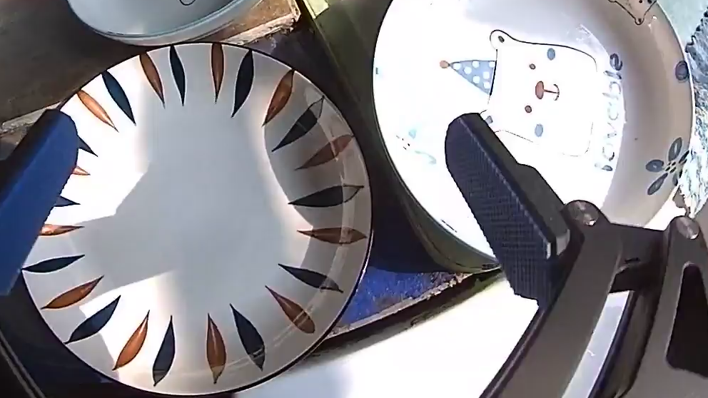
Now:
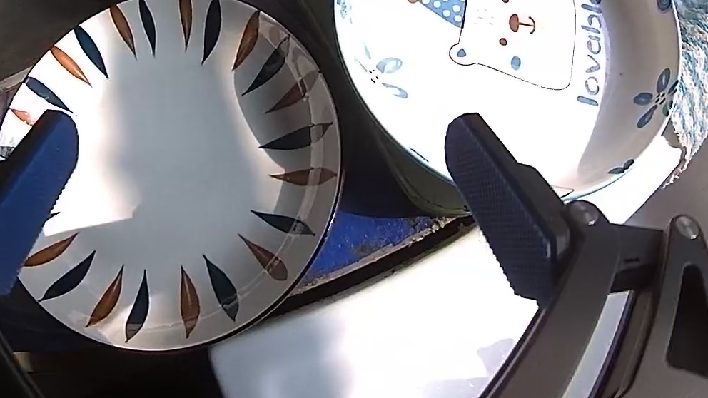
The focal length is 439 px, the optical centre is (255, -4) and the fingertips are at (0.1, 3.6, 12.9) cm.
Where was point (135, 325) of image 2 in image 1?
[162, 370]
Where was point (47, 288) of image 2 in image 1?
[73, 330]
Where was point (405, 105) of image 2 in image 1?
[434, 172]
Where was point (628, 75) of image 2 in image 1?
[642, 140]
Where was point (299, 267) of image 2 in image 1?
[327, 321]
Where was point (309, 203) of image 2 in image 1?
[339, 262]
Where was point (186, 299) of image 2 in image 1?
[213, 346]
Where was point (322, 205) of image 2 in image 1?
[352, 265]
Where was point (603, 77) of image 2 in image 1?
[619, 143]
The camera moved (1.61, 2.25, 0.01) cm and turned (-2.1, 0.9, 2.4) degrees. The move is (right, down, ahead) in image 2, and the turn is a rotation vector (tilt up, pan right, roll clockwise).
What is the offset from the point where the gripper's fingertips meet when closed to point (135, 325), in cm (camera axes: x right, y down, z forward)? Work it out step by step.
Match in image 1: (162, 370)
Lens distortion: too large to triangulate
Depth by eye ≈ 15.6 cm
Right of the camera ≈ -5.6 cm
Down from the camera ≈ 15.3 cm
From the fingertips = (right, down, depth) − fingertips = (-5.6, 15.3, 15.6) − (0.1, 3.6, 12.9) = (-5.7, 11.7, 2.7) cm
Between the fingers? no
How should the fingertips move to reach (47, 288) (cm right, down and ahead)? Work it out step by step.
Match in image 1: (73, 330)
Lens distortion: too large to triangulate
Depth by eye ≈ 16.8 cm
Right of the camera ≈ -10.6 cm
Down from the camera ≈ 14.9 cm
From the fingertips = (right, down, depth) − fingertips = (-10.6, 14.9, 16.8) − (0.1, 3.6, 12.9) = (-10.7, 11.3, 3.9) cm
Between the fingers? no
